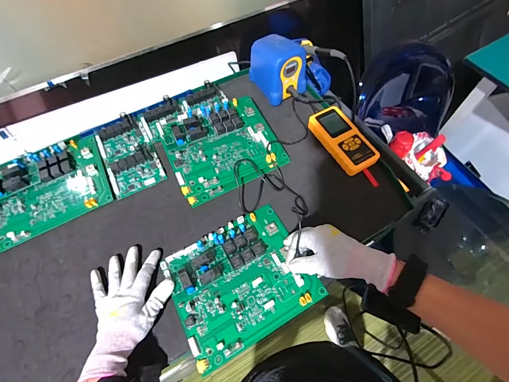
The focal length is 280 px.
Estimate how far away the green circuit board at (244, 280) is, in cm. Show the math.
Opposite edges: (197, 369), (324, 286)
Physical size ≈ 22.9 cm
Apparent size = sqrt((324 - 197)^2 + (369 - 286)^2) = 152 px
Depth = focal length * physical size / apparent size = 280 * 22.9 / 152 = 42.2 cm
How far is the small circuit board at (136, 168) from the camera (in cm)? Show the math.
Opposite edges: (109, 180), (160, 159)
Physical size ≈ 10.3 cm
Apparent size = sqrt((160 - 109)^2 + (180 - 159)^2) = 55 px
Depth = focal length * physical size / apparent size = 280 * 10.3 / 55 = 52.4 cm
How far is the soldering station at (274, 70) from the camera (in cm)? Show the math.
Opposite edges: (275, 34), (275, 106)
Physical size ≈ 15.3 cm
Apparent size = 106 - 34 = 72 px
Depth = focal length * physical size / apparent size = 280 * 15.3 / 72 = 59.5 cm
